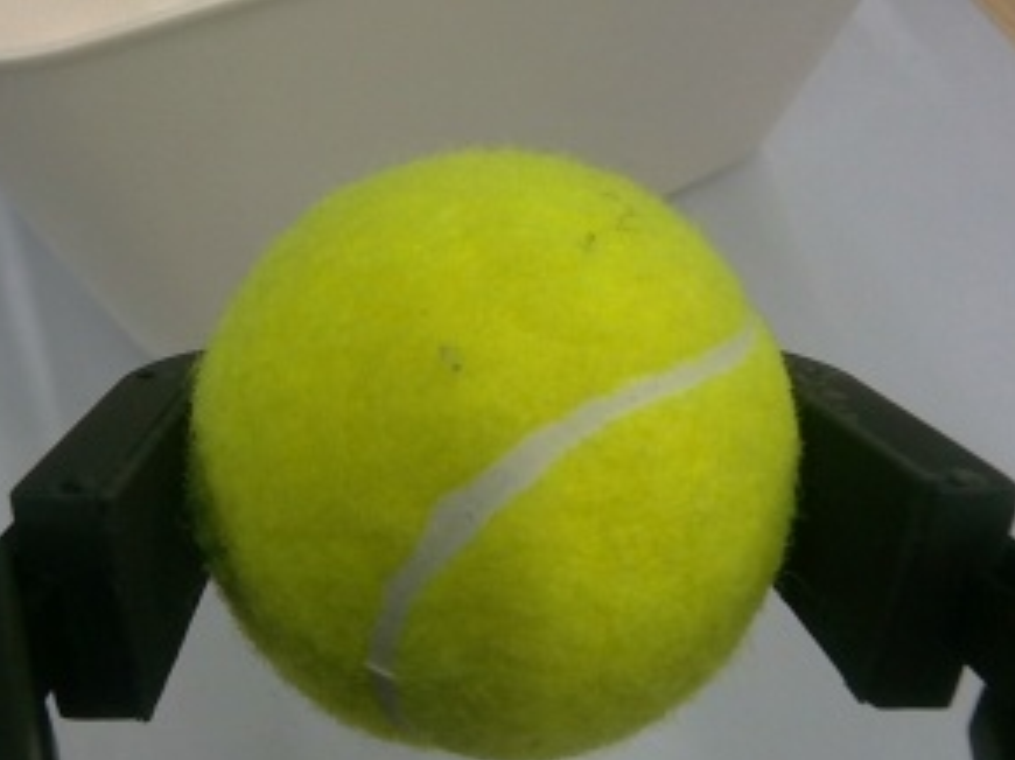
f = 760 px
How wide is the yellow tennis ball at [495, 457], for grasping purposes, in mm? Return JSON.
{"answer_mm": 63}

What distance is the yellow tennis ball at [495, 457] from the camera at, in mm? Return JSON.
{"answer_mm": 64}

